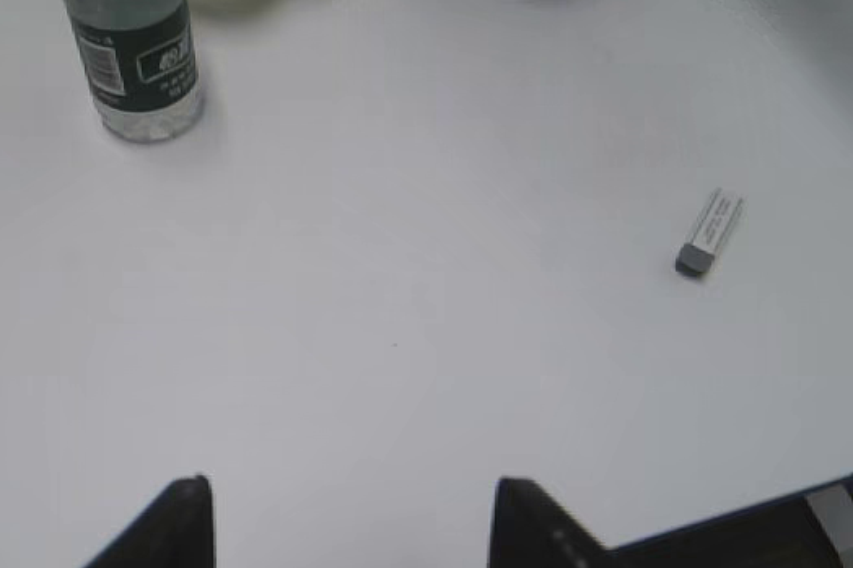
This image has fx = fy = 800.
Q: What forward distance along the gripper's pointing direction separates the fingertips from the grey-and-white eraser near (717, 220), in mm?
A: 303
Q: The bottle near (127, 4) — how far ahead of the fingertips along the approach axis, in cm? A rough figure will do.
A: 29
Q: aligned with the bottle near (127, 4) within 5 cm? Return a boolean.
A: false
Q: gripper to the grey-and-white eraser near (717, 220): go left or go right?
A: right
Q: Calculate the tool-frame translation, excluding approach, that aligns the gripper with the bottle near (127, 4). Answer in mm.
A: left: 97 / up: 77
